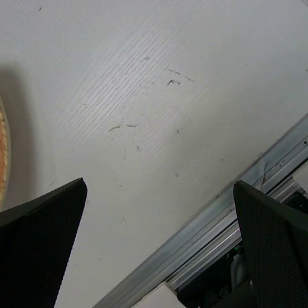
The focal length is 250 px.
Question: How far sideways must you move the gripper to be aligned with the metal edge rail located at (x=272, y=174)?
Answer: Right: 125 mm.

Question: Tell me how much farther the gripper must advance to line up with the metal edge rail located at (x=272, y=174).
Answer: Around 88 mm.

